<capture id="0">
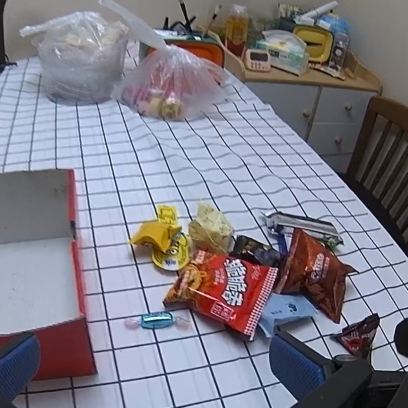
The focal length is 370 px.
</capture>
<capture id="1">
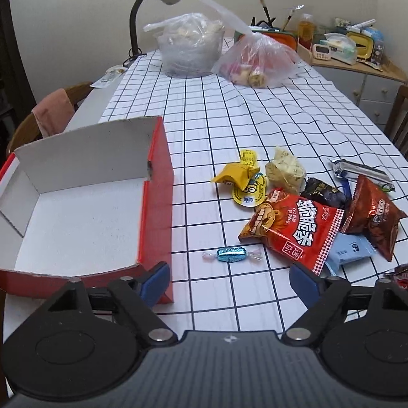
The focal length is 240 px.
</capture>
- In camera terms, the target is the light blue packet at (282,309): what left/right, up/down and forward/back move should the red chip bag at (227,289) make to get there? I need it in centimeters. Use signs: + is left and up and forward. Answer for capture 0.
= (-6.4, -2.4, -0.5)
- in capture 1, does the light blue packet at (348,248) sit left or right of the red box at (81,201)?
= right
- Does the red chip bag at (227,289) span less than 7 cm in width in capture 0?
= nope
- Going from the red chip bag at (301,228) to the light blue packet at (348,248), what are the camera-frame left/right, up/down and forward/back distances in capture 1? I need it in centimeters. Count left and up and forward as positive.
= (-6.1, -2.6, -0.7)
